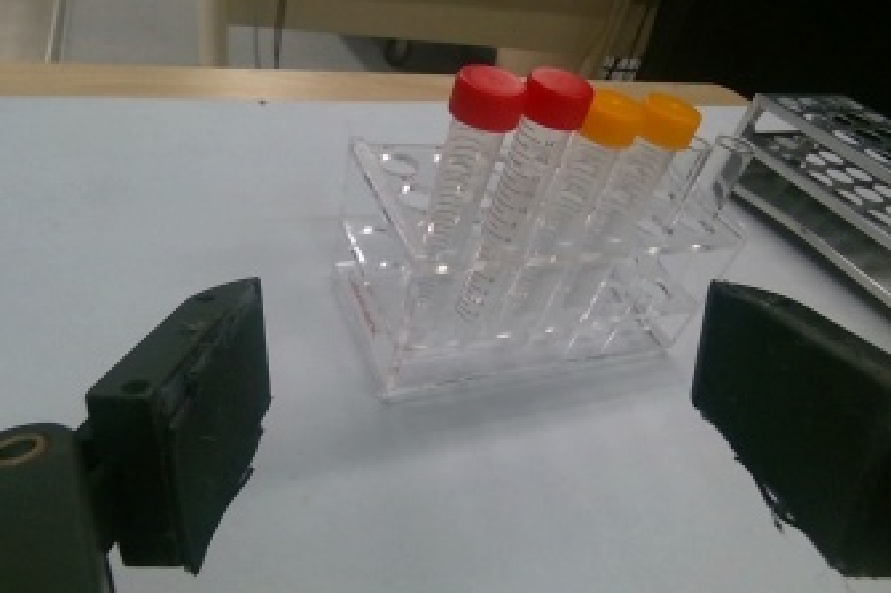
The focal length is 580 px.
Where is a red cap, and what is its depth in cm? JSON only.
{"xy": [488, 97], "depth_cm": 15.7}
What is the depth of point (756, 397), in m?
0.088
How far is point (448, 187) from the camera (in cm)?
18.4
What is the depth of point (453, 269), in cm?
19.4
